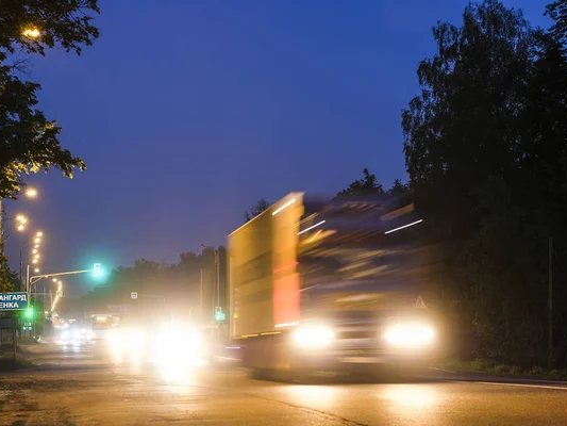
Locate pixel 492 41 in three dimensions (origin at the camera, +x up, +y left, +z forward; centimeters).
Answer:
(1009, -1225, 5007)

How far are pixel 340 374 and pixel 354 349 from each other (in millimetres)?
5504

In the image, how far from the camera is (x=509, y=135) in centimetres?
4811

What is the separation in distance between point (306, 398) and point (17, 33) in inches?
328

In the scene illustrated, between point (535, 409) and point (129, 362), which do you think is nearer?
point (535, 409)

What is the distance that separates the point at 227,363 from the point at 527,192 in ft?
63.3

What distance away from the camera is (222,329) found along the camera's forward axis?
91.7ft

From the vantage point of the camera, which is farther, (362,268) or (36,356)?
(36,356)

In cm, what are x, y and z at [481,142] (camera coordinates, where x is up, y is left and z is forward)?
(398, -1114, 4799)

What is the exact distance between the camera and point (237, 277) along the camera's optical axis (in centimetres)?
2601

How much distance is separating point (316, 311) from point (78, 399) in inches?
214

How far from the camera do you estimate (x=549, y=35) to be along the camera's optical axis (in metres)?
43.2

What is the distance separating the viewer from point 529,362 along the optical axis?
3422cm

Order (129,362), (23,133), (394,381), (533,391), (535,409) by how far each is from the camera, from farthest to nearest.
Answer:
(129,362), (23,133), (394,381), (533,391), (535,409)

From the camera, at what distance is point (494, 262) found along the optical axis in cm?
3564

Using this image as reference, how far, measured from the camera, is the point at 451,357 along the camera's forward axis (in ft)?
136

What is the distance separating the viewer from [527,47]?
49.6 meters

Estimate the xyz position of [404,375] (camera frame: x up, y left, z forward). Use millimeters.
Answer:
(-4186, -3129, 21958)

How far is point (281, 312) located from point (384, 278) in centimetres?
274

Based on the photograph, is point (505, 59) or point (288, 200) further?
point (505, 59)

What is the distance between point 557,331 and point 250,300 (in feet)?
52.5

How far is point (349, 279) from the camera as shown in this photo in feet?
62.4

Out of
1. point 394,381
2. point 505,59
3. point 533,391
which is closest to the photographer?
point 533,391
